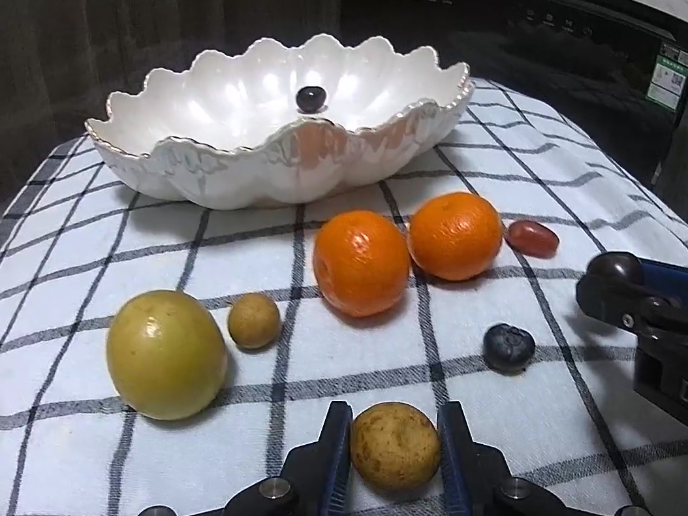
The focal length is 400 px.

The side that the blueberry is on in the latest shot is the right.
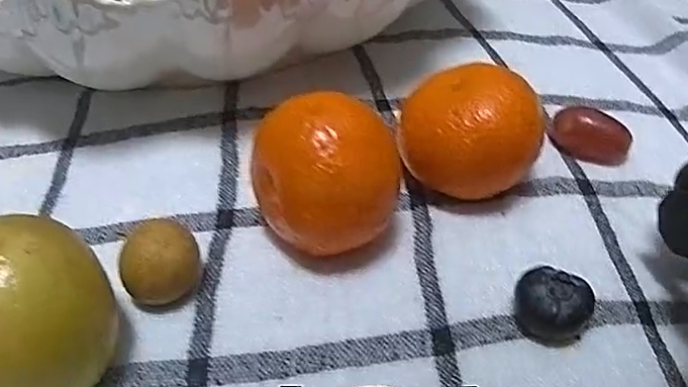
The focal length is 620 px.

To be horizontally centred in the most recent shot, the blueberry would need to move left.
